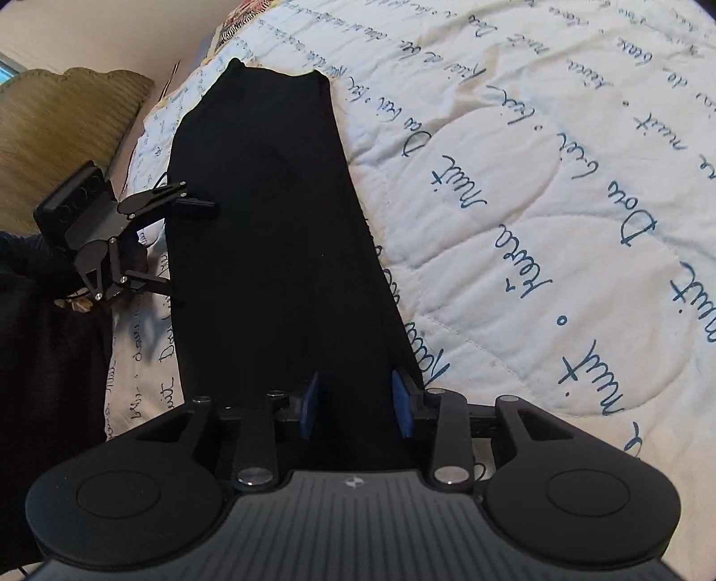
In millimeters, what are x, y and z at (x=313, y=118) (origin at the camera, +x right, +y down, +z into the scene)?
(-36, -157, 257)

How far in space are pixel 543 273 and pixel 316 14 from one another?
53.7 centimetres

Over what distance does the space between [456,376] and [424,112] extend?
0.175 m

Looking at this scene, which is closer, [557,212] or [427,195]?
[557,212]

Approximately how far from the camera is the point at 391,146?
20.7 cm

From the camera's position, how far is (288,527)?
4.3 cm

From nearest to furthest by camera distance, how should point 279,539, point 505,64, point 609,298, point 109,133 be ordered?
1. point 279,539
2. point 609,298
3. point 505,64
4. point 109,133

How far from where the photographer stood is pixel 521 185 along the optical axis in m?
0.152

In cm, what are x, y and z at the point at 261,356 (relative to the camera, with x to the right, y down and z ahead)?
(-5.8, 3.5, 19.8)

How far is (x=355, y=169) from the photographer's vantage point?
217mm

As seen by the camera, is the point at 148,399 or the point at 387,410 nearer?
the point at 387,410

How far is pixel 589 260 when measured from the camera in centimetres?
12.4

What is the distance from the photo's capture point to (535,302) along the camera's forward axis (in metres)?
0.133

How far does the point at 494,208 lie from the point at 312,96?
21.2 centimetres

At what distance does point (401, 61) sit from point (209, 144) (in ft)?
0.842

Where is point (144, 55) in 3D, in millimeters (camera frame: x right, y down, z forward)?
(-1335, -1549, 1361)

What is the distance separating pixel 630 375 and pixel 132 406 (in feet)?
1.260

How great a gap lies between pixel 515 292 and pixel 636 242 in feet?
0.221

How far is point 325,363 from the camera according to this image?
0.177 m

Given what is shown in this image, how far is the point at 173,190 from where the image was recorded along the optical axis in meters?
0.333

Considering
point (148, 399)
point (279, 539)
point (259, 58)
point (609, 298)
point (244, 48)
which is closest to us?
point (279, 539)

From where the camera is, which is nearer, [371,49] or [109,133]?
[371,49]

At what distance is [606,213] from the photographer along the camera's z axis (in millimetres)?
124
